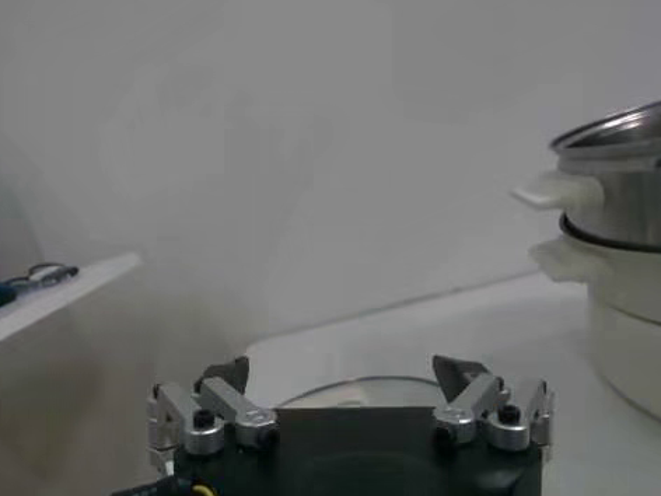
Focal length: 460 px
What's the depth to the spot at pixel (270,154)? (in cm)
70.3
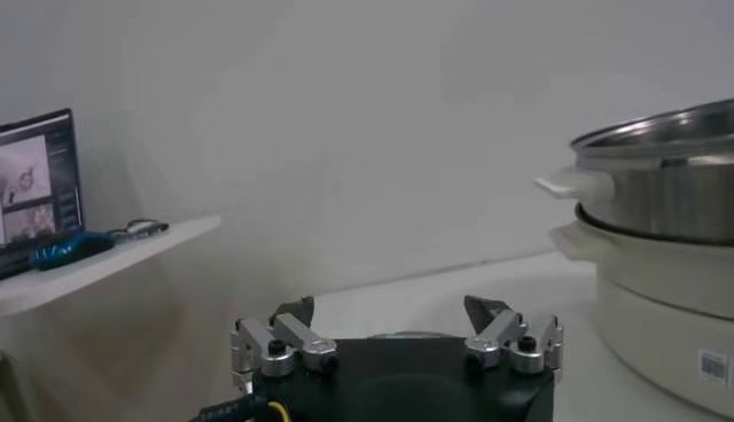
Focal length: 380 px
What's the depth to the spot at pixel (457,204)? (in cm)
69.0
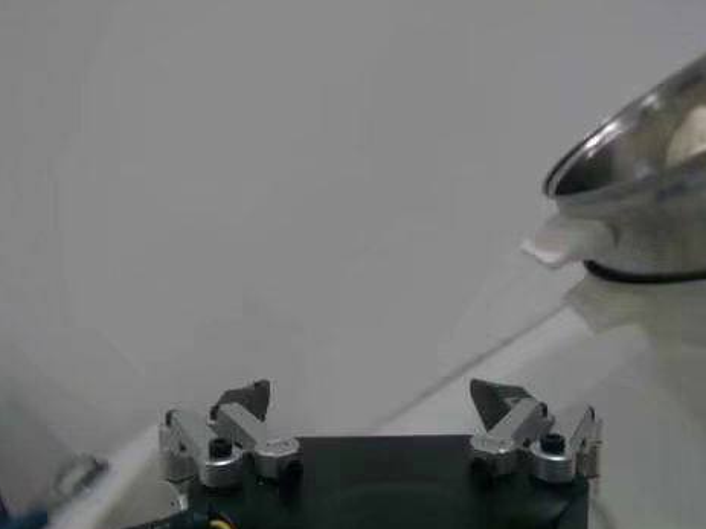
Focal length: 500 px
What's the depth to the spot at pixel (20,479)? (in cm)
78.6
